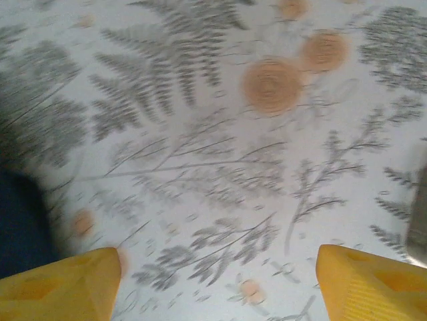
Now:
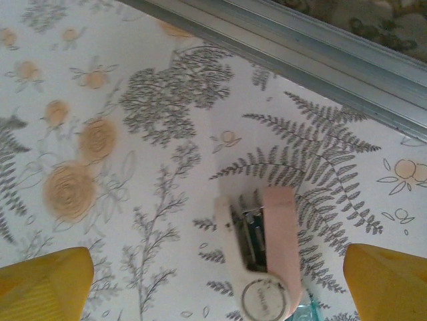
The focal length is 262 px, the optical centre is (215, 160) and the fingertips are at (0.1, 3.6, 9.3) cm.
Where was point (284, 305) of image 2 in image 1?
out of view
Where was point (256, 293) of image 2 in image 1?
out of view
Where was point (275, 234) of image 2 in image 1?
out of view
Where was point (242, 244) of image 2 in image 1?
out of view
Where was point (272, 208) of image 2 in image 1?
out of view
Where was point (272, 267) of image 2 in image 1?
out of view
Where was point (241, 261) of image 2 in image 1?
out of view
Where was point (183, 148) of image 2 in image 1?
[408, 100]
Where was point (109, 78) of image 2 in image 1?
[365, 0]
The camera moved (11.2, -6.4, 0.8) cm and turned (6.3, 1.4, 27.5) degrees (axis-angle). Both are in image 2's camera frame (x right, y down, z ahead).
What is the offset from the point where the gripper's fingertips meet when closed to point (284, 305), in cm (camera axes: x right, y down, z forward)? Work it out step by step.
Match in image 1: out of view, so can't triangulate
Estimated depth: about 12.2 cm
Right of the camera = (x - centre x) * depth / focal length = (284 - 215) * 12.2 / 262 = 3.2 cm
Down from the camera = (y - centre y) * depth / focal length = (305 - 160) * 12.2 / 262 = 6.8 cm
From the fingertips = (right, down, depth) - fingertips = (3.2, 6.8, 12.2) - (0.1, 3.6, 9.3) = (3.1, 3.2, 2.9) cm
Between the fingers? no
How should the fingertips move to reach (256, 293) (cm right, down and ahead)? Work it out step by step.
Match in image 1: out of view, so can't triangulate
Estimated depth: about 12.4 cm
Right of the camera = (x - centre x) * depth / focal length = (256 - 215) * 12.4 / 262 = 1.9 cm
Down from the camera = (y - centre y) * depth / focal length = (293 - 160) * 12.4 / 262 = 6.3 cm
From the fingertips = (right, down, depth) - fingertips = (1.9, 6.3, 12.4) - (0.1, 3.6, 9.3) = (1.8, 2.7, 3.1) cm
Between the fingers? no
